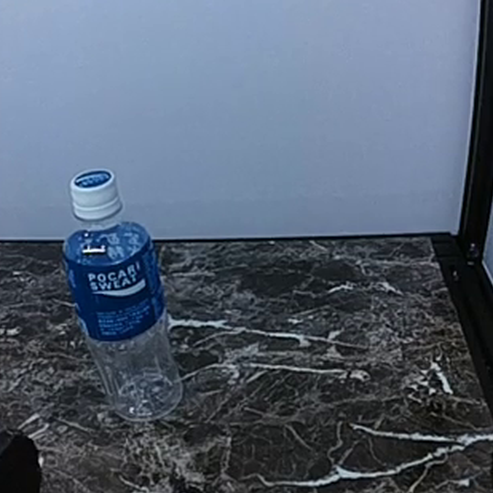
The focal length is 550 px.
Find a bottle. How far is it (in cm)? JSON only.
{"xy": [110, 256], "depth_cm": 34.2}
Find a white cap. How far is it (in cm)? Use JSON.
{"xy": [93, 187], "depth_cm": 33.4}
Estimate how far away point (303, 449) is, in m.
0.383
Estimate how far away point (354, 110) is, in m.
0.603
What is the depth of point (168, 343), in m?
0.396
